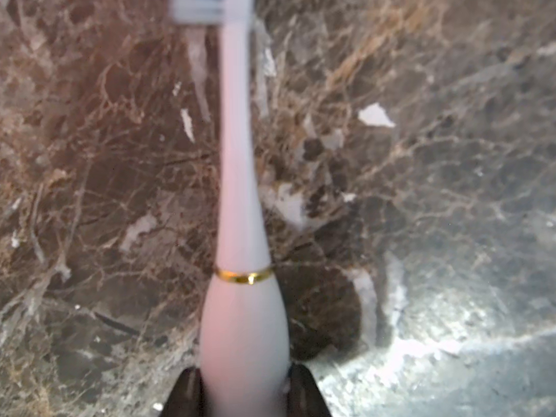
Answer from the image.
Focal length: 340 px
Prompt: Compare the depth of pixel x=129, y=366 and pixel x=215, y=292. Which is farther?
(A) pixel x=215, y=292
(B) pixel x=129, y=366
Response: B

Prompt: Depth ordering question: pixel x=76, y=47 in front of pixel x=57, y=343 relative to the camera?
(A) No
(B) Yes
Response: B

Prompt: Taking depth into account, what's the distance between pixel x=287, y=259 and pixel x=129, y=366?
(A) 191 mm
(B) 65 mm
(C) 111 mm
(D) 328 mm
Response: B

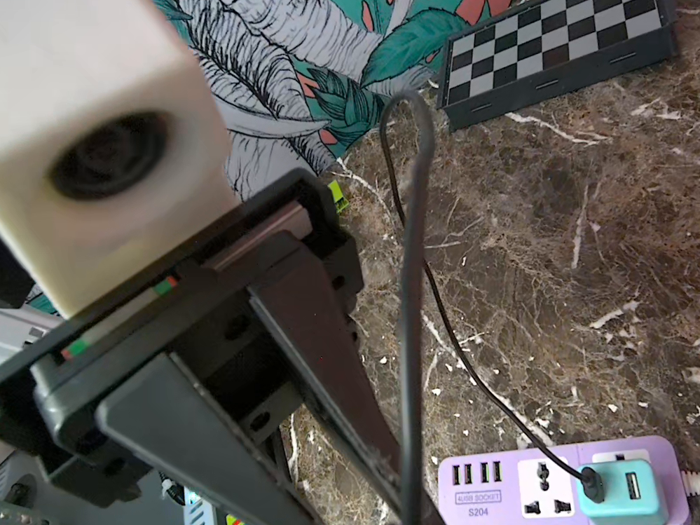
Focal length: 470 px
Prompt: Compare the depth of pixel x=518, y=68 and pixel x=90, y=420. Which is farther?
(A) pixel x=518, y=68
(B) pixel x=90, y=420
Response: A

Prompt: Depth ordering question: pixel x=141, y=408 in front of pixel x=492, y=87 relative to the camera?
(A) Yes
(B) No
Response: A

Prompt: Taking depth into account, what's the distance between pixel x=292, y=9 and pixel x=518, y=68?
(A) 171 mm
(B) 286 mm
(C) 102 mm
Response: B

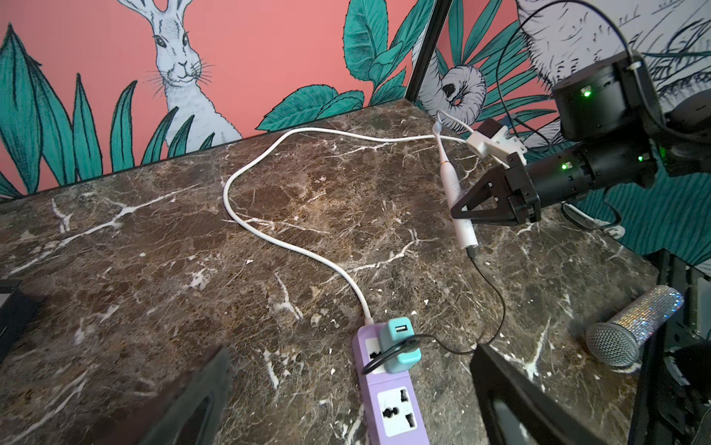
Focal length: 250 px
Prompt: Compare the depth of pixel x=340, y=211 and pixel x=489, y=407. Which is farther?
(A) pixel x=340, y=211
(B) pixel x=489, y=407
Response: A

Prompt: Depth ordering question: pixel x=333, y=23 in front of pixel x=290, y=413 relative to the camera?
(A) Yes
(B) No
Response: B

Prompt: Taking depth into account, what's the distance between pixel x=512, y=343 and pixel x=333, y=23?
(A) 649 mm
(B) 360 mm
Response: A

